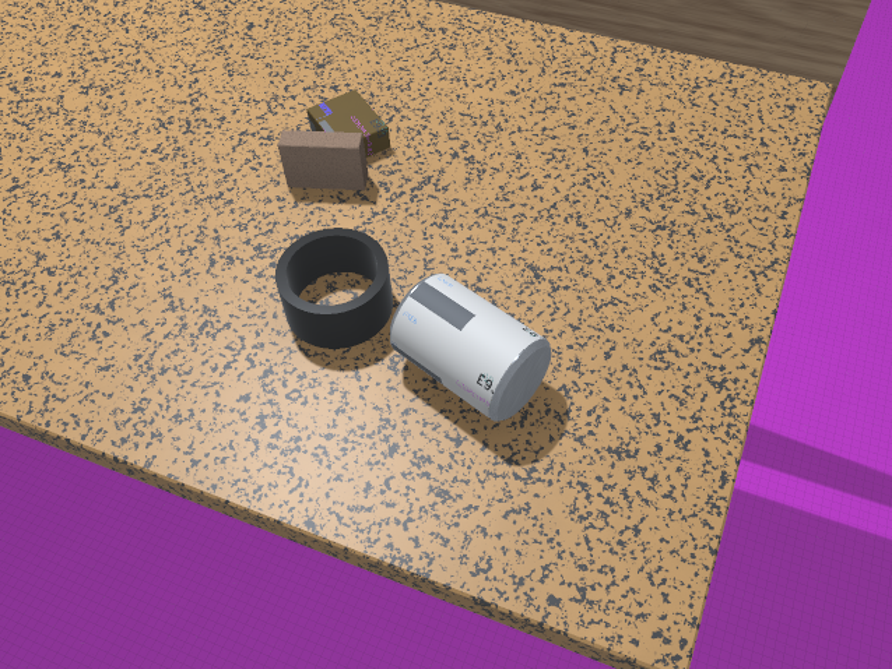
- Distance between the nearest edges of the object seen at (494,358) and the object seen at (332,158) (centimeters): 17.1
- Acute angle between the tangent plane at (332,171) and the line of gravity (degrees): 0
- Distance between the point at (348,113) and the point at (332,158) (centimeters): 8.1
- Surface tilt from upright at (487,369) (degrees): 51
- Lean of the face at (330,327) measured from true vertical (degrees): 0
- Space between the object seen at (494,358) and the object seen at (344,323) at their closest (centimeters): 3.1
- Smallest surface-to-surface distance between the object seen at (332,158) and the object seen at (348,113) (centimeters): 0.8
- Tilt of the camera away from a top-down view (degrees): 36
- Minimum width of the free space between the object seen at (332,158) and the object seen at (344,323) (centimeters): 9.4
